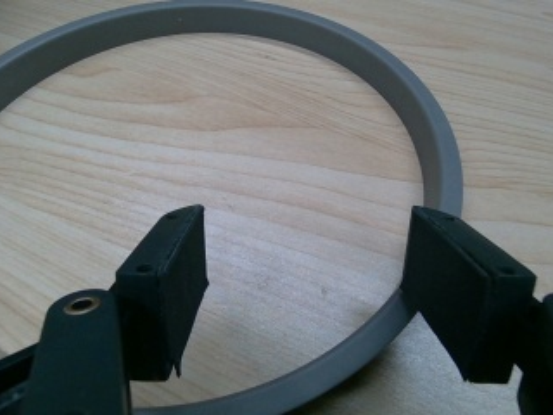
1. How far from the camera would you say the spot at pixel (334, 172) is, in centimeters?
15.2cm
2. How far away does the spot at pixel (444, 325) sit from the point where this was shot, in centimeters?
7.7cm
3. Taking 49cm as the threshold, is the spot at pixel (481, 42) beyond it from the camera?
nope
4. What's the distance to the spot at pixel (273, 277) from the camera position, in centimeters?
12.4cm
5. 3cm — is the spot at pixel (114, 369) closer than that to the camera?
nope
